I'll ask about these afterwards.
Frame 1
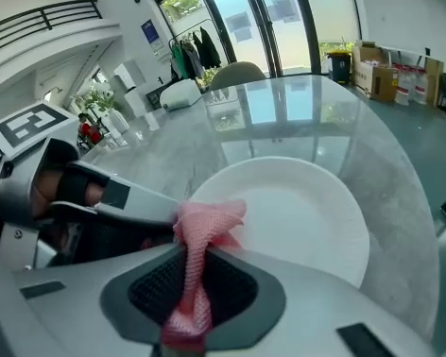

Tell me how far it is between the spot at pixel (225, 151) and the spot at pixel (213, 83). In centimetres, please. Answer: 65.0
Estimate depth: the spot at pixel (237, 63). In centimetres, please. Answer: 59.5
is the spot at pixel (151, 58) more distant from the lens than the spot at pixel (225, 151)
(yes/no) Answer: Yes.
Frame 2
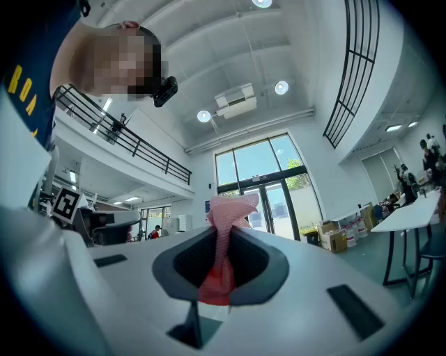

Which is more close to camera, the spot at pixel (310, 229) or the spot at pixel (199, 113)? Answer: spot at pixel (310, 229)
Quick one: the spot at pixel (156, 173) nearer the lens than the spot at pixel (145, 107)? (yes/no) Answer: Yes.
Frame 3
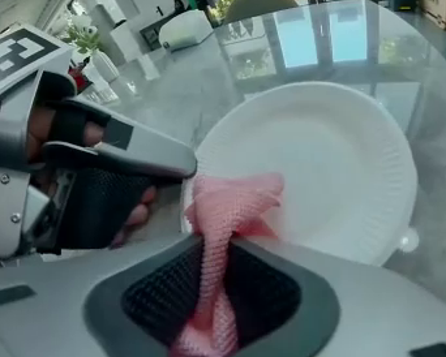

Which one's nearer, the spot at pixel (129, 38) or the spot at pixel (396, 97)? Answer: spot at pixel (396, 97)
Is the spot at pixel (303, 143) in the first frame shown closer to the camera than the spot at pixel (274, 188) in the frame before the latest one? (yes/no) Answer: Yes.
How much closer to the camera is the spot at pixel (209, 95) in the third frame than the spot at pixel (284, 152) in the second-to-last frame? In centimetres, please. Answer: 376.8
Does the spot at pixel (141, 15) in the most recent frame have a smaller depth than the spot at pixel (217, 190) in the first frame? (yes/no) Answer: No.
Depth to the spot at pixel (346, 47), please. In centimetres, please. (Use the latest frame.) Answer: 20.3
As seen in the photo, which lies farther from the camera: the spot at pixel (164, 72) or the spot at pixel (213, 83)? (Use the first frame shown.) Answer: spot at pixel (164, 72)
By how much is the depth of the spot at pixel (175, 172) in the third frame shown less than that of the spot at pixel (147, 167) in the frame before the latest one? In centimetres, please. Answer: 235.7
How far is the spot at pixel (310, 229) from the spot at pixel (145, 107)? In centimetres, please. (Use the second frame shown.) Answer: 751.4
